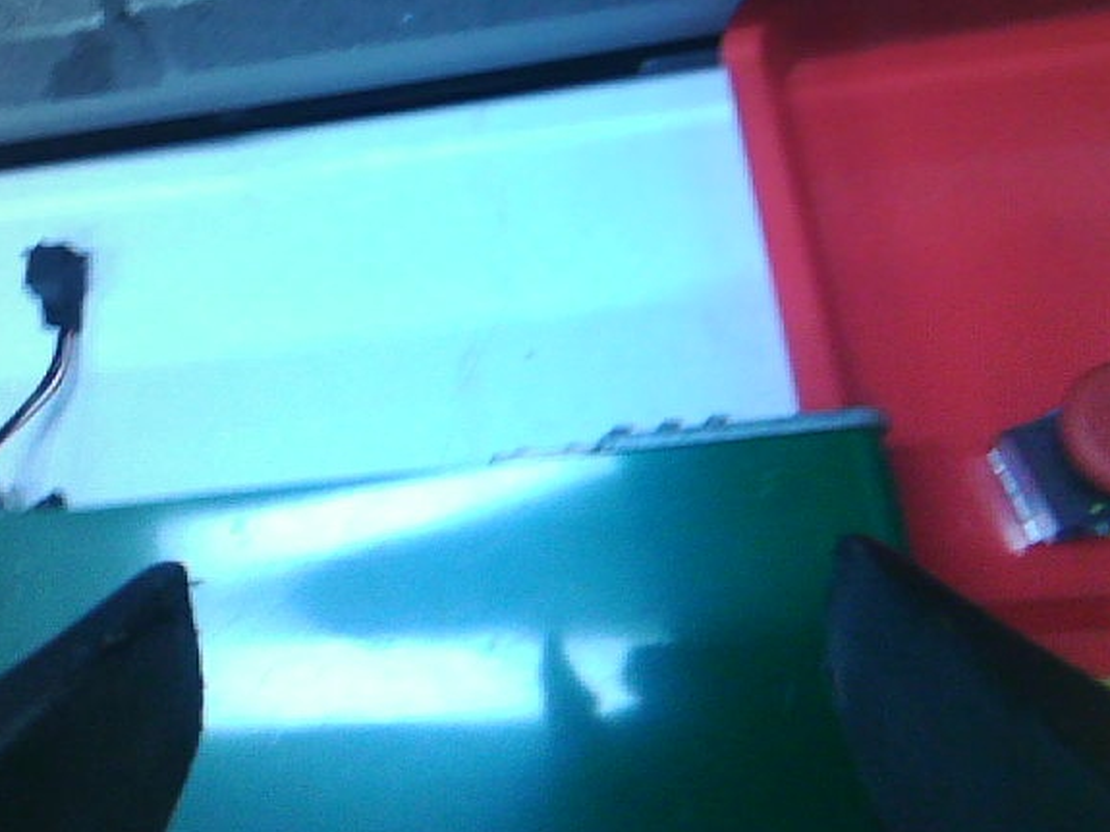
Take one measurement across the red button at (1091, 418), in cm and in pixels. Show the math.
True size ~ 2.8 cm
Endpoints: (1091, 369), (1091, 481)
Size in pixels = 481 - 369 = 112 px
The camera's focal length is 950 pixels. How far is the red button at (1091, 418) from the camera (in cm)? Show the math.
Depth = focal length * true size / size in pixels = 950 * 2.8 / 112 = 23.8 cm
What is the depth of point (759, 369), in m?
0.340
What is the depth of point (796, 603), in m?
0.251
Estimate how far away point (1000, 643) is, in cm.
8.7
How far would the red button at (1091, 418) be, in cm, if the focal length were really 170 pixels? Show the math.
Depth = focal length * true size / size in pixels = 170 * 2.8 / 112 = 4.2 cm
